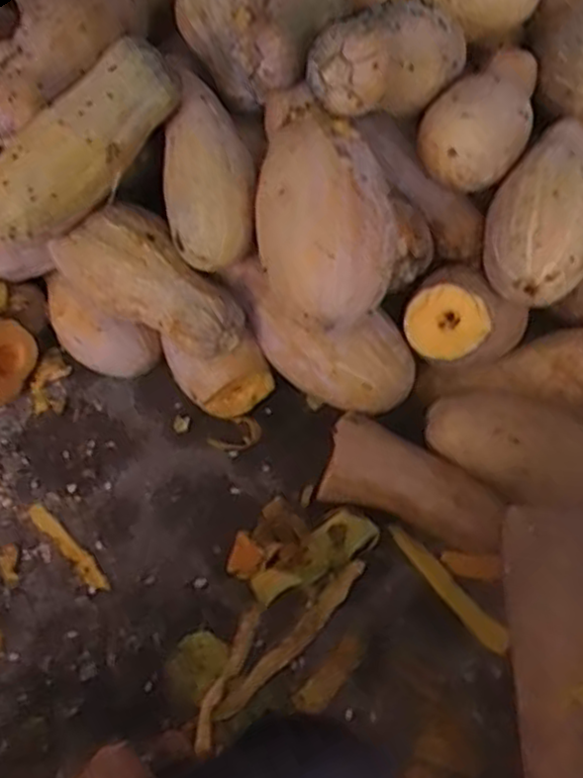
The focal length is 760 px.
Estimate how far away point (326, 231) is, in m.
0.781
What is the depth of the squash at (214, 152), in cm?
90.6
